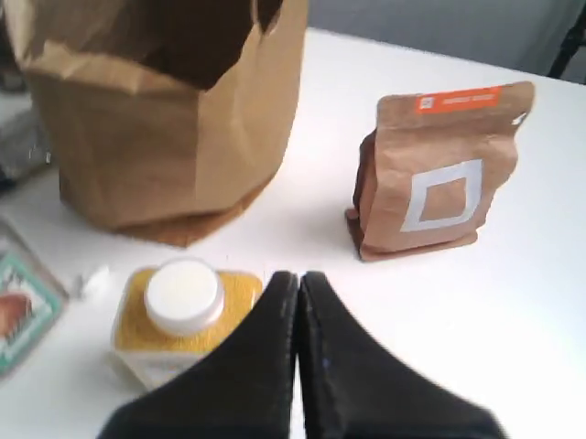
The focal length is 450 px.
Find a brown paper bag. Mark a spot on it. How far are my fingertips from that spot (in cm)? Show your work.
Where the fingertips would meet: pixel (297, 327), depth ≈ 12.0 cm
Brown paper bag: pixel (438, 155), depth ≈ 36.0 cm
Ahead = object depth − fingertip depth = 36.0 − 12.0 = 24.0 cm
Right of the fingertips ≈ 11.5 cm
Down from the fingertips ≈ -7.0 cm
Distance = √(ahead² + right² + down²) = √(24.0² + 11.5² + (-7.0)²) = 27.5 cm
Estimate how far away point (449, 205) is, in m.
0.385
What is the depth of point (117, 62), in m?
0.244
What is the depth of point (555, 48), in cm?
83.7
